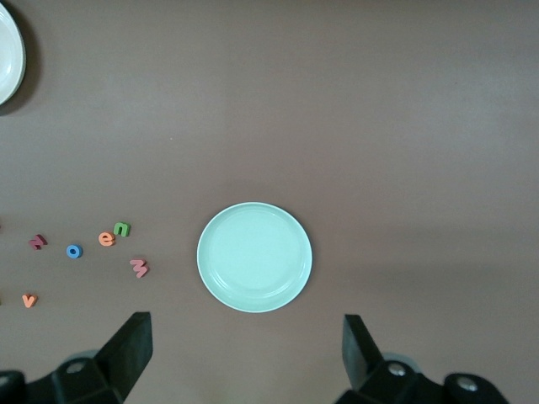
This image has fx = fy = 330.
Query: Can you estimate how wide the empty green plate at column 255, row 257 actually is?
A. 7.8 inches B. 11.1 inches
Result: A
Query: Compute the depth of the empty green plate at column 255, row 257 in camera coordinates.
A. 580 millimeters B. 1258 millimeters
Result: A
